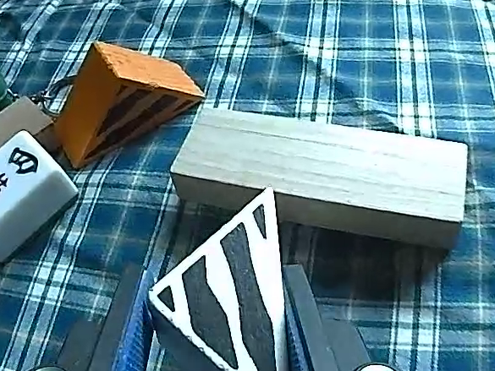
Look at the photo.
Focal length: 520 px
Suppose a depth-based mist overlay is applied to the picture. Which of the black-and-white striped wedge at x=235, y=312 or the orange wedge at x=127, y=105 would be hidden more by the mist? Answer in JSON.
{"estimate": "the orange wedge"}

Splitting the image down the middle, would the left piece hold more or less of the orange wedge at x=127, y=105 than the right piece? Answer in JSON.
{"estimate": "more"}

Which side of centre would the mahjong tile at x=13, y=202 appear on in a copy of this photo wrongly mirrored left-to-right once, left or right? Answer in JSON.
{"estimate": "right"}

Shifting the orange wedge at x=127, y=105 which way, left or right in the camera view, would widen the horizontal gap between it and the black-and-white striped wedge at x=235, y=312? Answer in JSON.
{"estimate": "left"}

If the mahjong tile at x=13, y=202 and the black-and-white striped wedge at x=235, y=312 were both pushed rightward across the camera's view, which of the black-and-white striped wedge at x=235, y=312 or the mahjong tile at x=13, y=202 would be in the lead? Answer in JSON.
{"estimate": "the black-and-white striped wedge"}

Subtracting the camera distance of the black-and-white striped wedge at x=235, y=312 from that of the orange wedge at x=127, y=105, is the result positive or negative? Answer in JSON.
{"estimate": "positive"}

